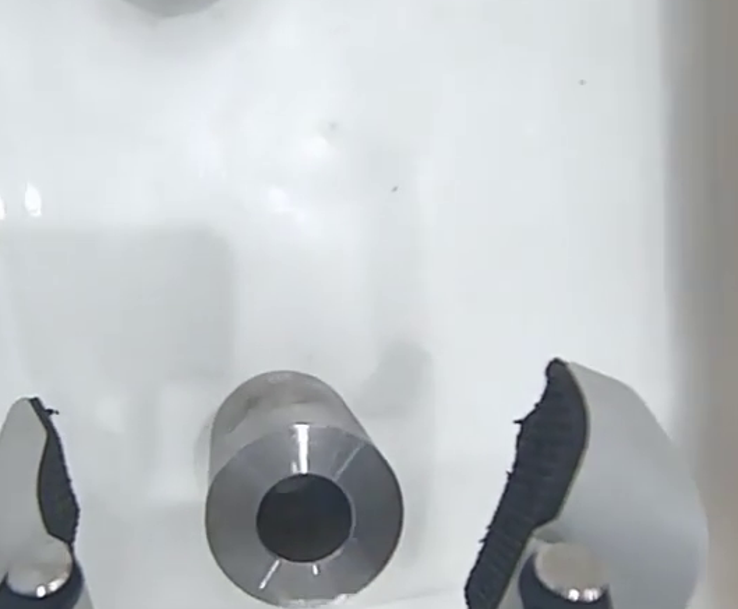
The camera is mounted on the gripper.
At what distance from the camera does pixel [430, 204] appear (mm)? From where the picture was taken, pixel [430, 204] is about 168 mm away.
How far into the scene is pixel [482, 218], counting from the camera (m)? The depth of pixel [482, 218] is 0.171 m.
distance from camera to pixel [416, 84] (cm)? From the viewpoint of this photo, pixel [416, 84] is 16.5 cm away.
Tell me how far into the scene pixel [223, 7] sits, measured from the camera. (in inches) From the viewpoint of this photo, pixel [223, 7] is 6.1 in away.
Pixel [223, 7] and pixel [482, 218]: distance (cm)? Pixel [223, 7] and pixel [482, 218] sit about 7.7 cm from each other.
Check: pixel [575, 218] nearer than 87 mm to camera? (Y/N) N
